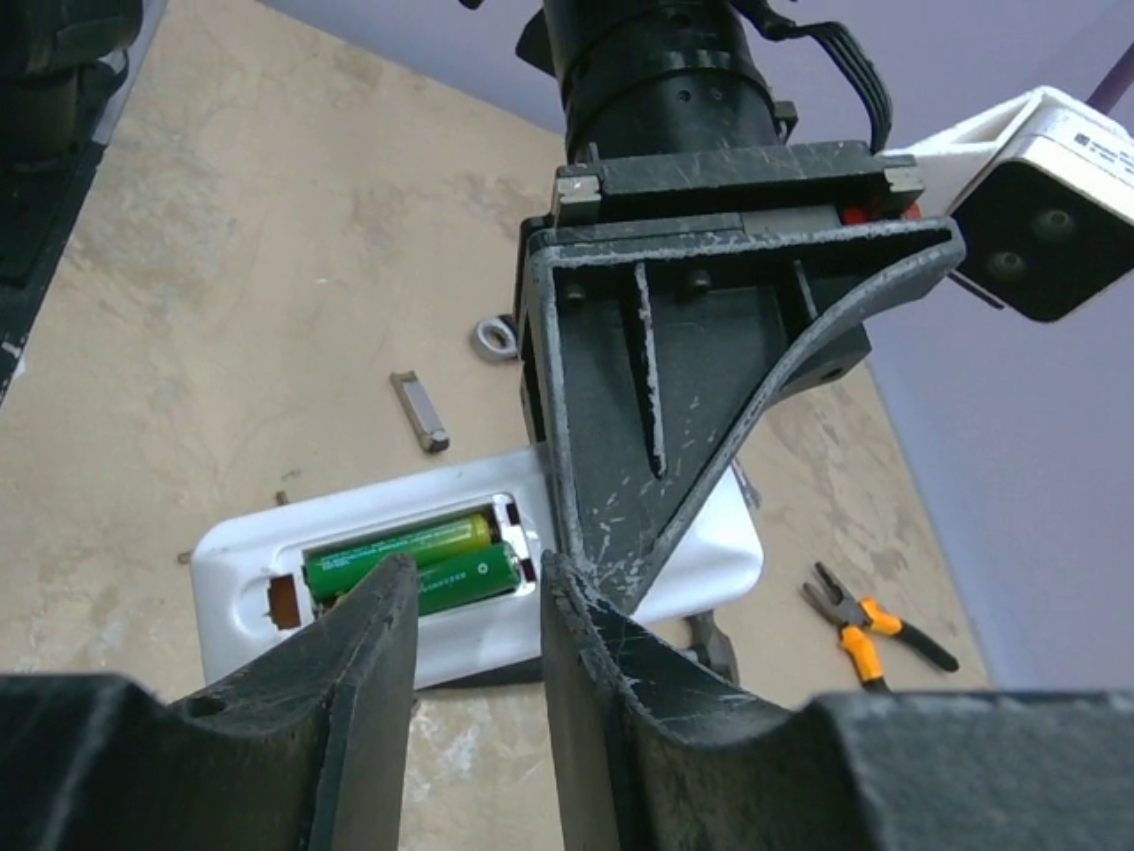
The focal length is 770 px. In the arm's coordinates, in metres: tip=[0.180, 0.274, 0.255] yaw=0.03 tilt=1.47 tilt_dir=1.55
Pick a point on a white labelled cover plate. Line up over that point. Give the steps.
White labelled cover plate: pixel (477, 637)
Spot straight below the gripper: (230, 805)
Offset right in the picture ≈ 0.012 m
Offset up in the picture ≈ -0.001 m
Picture right, in the arm's axes = (cos(yaw), sin(yaw)) = (cos(0.03), sin(0.03)) = (1.000, 0.030)
Picture up, in the arm's axes = (-sin(yaw), cos(yaw)) = (-0.030, 1.000)
Move = offset right × picture right + offset up × picture up = 0.012 × (1.000, 0.030) + (-0.001) × (-0.030, 1.000) = (0.012, -0.001) m
Target = tip + move = (0.180, 0.274) + (0.012, -0.001) = (0.192, 0.273) m
Distance to move = √(0.012² + (-0.001)²) = 0.012 m
Lined up to begin with (within 0.02 m)? 0.012 < 0.02, so yes
